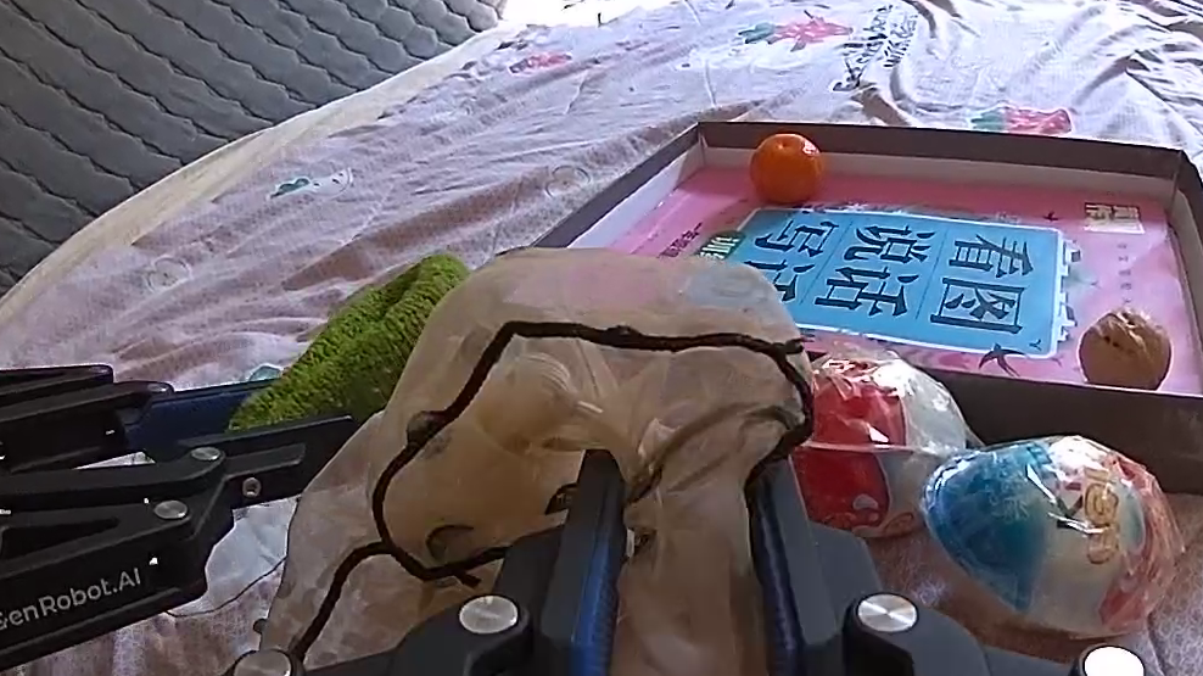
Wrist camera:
Input: Sweeping the tangerine @ (787, 168) closer to the walnut: fingers go on which side of the tangerine @ (787, 168), left or right, in the camera view?
Output: Left
Input: Counting sideways only, which of the sheer cream pouch or the red wrapped snack @ (863, 445) sits farther from the left side of the frame?
Output: The red wrapped snack
Input: With x increasing to the right across the image, is the x-coordinate of the sheer cream pouch greater than that of the red wrapped snack @ (863, 445)?
Output: No
Input: Which statement about distance from the camera is true: the sheer cream pouch is nearer or the walnut is nearer?
Output: The sheer cream pouch is nearer
Input: A robot computes the horizontal offset from the pink book to the walnut in image pixels, with x increasing rightward. Is that offset negative or positive?
Output: Positive
Input: Is `depth(the sheer cream pouch) - depth(the walnut)` negative or positive?
Output: Negative
